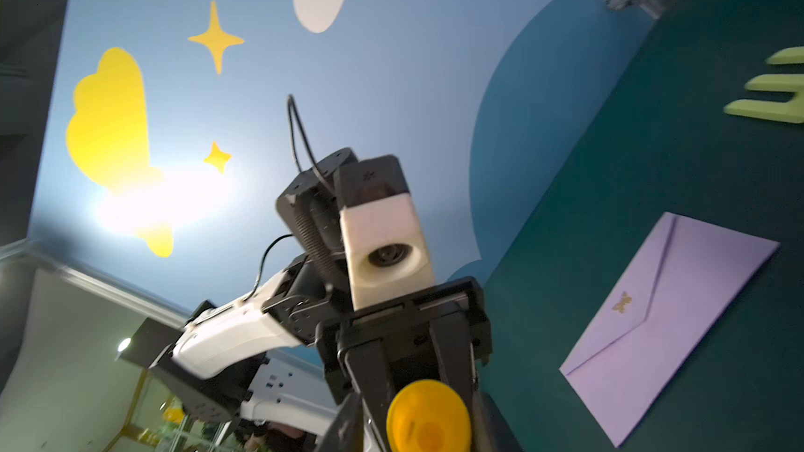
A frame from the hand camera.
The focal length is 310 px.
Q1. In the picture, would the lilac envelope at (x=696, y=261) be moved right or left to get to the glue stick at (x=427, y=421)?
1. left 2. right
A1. 1

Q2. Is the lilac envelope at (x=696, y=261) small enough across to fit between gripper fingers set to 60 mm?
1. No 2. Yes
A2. 1

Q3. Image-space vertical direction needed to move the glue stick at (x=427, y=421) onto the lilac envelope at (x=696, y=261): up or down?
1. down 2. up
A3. 2

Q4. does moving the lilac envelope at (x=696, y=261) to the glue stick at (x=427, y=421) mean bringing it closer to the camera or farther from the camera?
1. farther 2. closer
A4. 2

